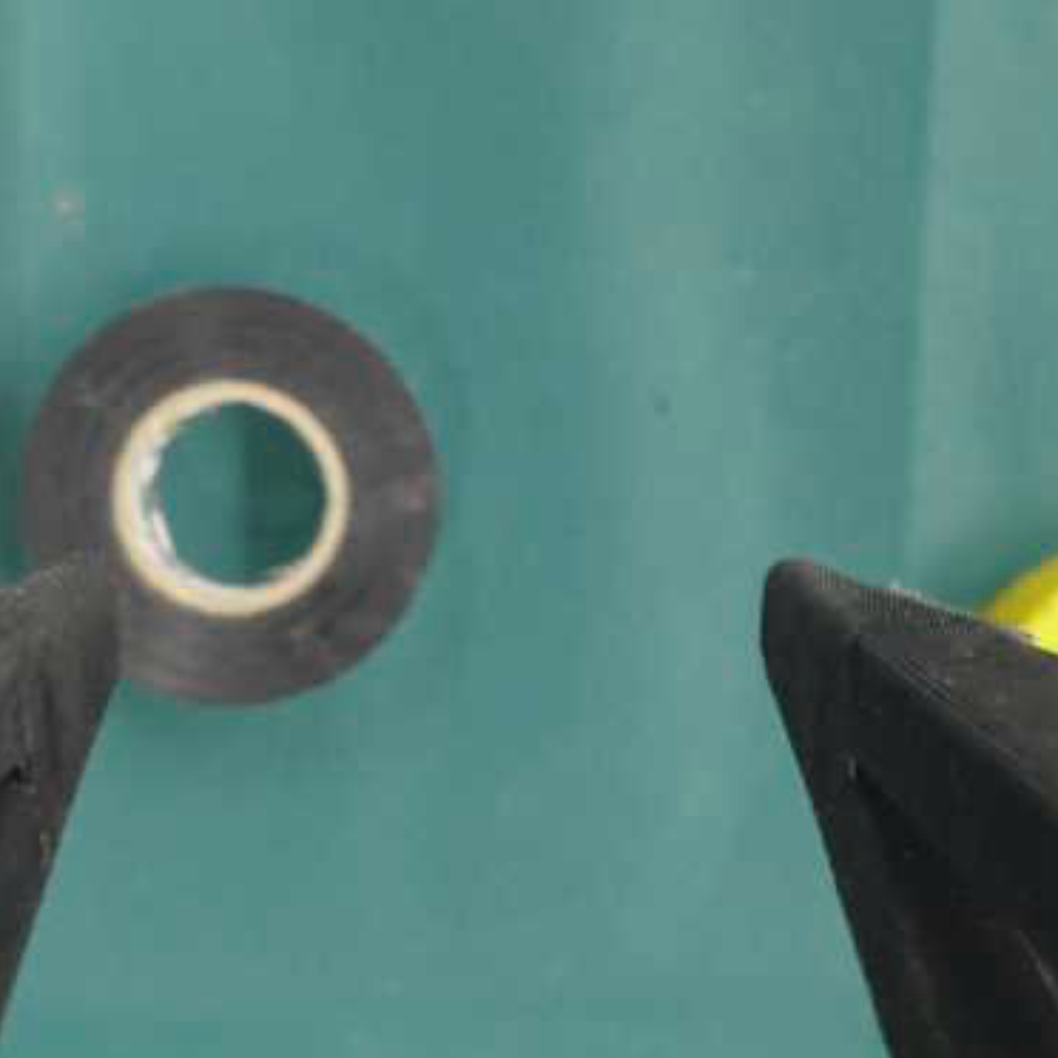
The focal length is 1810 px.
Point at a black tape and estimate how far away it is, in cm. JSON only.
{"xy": [368, 501], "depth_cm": 28.5}
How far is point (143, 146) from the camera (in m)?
0.297
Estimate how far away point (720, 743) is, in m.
0.308
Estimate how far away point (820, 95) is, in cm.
29.9
